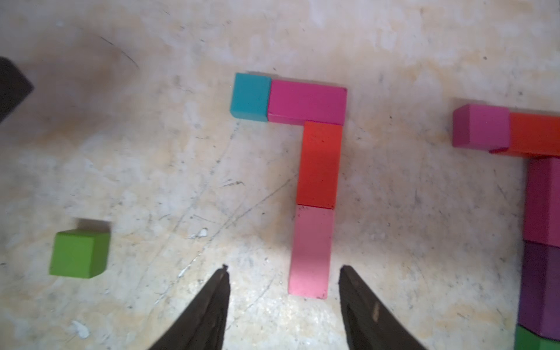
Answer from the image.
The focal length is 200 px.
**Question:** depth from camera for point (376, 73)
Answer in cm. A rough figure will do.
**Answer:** 17 cm

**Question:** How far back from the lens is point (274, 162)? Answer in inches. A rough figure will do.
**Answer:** 6 in

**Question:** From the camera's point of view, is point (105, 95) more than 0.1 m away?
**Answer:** yes

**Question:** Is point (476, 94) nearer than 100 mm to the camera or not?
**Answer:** no

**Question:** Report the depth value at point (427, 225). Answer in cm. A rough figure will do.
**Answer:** 16 cm

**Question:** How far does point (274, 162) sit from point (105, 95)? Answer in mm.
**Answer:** 159 mm

